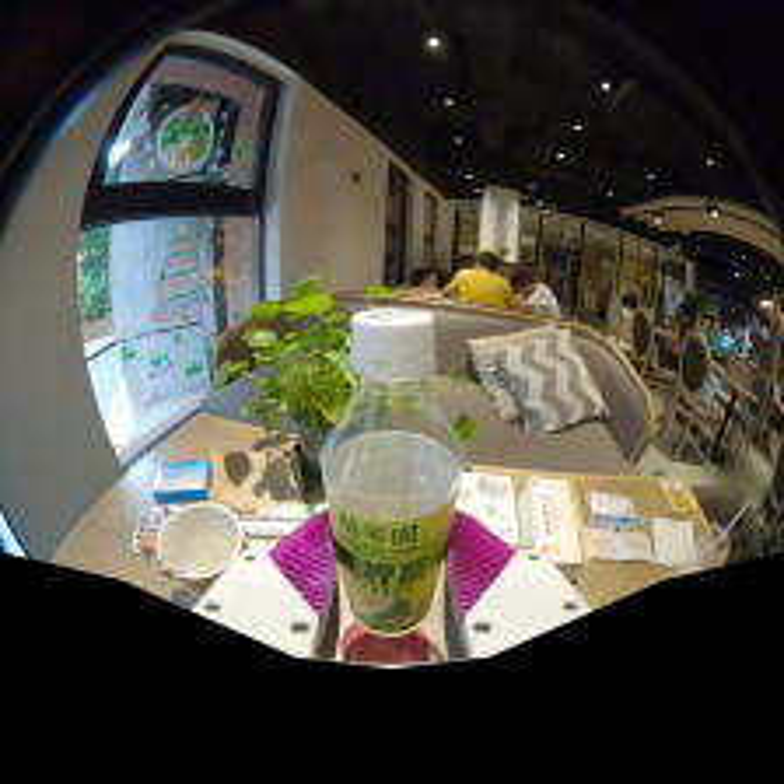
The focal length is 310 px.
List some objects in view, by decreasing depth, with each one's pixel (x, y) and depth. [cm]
wooden chair: [645, 344], 202.8 cm
gray zigzag pillow: [547, 379], 105.9 cm
gray sofa: [614, 446], 91.9 cm
brown paper bag: [267, 474], 42.7 cm
green potted plant: [313, 379], 37.5 cm
blue and white box: [603, 509], 37.1 cm
blue and white box: [173, 484], 36.7 cm
white and orange box: [551, 519], 33.2 cm
white paper cup: [197, 540], 22.0 cm

